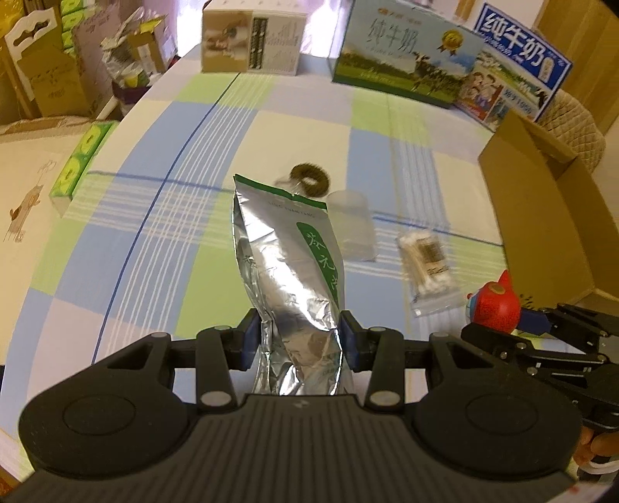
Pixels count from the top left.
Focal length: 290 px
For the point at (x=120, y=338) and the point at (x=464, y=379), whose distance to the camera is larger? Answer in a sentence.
It's the point at (x=120, y=338).

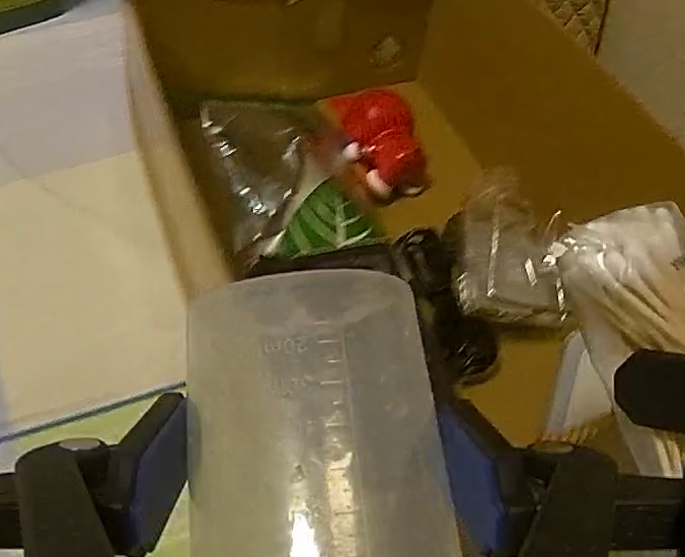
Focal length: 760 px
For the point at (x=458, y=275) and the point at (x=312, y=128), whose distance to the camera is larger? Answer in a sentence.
It's the point at (x=312, y=128).

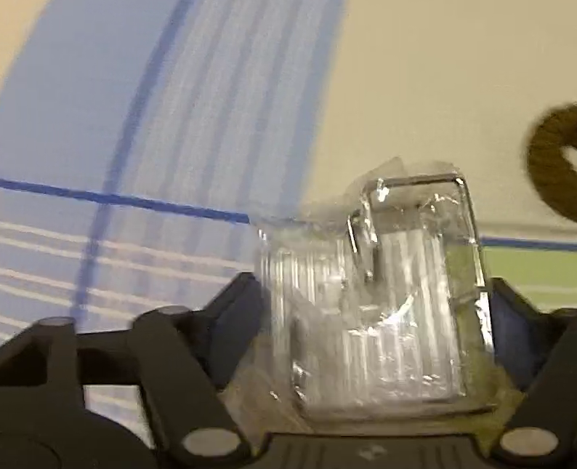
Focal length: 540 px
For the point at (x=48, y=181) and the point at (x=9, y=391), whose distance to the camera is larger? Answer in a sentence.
It's the point at (x=48, y=181).

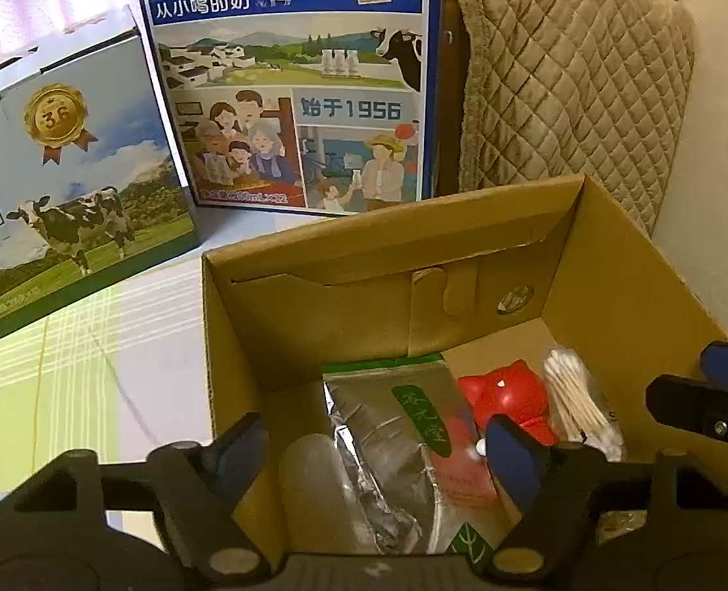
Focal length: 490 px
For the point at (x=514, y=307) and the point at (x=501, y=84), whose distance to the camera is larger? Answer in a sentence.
It's the point at (x=501, y=84).

